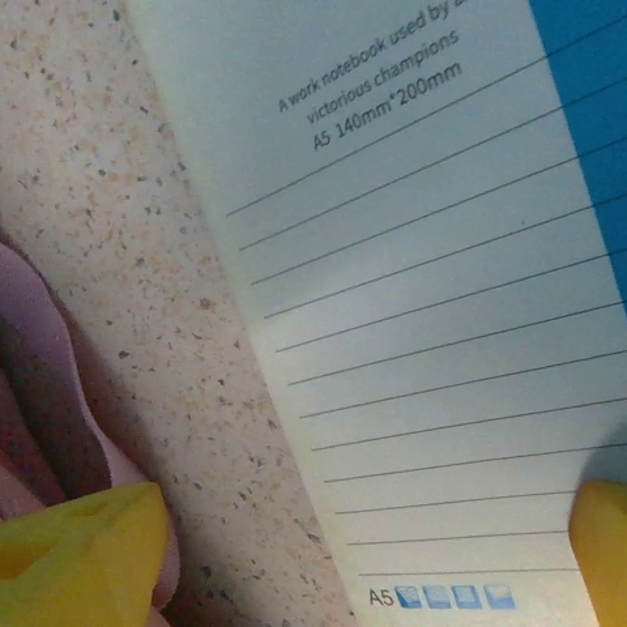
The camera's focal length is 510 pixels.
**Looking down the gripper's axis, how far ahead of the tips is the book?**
0.7 inches

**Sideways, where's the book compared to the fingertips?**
0.8 inches right

